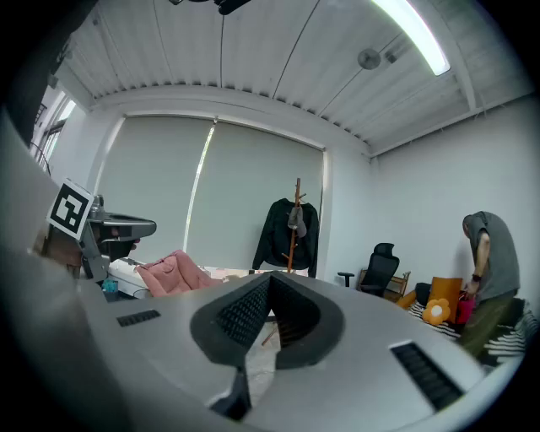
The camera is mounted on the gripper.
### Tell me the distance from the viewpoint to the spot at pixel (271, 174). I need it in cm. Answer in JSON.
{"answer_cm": 190.3}

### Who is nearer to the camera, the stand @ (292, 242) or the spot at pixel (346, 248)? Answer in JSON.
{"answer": "stand @ (292, 242)"}

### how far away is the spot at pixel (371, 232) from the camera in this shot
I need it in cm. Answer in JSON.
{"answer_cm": 205.9}

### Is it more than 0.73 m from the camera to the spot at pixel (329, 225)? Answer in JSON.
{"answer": true}

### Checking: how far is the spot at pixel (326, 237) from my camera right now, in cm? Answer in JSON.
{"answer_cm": 183.0}

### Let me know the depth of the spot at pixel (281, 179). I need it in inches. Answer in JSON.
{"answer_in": 76.3}

